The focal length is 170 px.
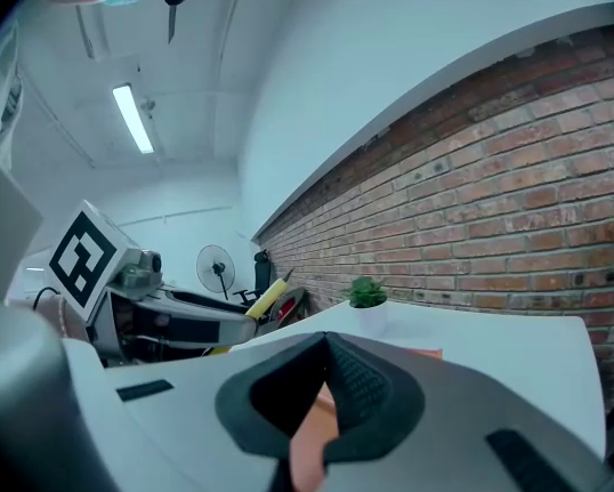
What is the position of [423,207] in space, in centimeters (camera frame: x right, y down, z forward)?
(43.2, -14.7, 55.0)

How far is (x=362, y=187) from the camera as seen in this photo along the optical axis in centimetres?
81.0

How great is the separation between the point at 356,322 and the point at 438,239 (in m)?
0.42

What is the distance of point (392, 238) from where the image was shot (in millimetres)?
706

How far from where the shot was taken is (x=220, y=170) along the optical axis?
3.13 m

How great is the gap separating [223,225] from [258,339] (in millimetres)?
2935

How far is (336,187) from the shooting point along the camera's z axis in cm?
99.1

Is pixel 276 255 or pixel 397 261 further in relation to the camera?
pixel 276 255

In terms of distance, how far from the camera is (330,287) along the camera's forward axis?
4.078ft

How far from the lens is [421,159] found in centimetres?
51.4

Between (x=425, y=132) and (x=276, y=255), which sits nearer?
(x=425, y=132)

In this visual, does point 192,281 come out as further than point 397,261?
Yes

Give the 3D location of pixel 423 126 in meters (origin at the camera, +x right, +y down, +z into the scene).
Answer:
(0.414, -0.441, 0.469)

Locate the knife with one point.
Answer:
[263,298]

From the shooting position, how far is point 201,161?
297.9 centimetres

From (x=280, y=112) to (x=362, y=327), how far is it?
1530 millimetres

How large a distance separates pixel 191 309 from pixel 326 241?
108.6 centimetres

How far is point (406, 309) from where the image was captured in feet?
1.64
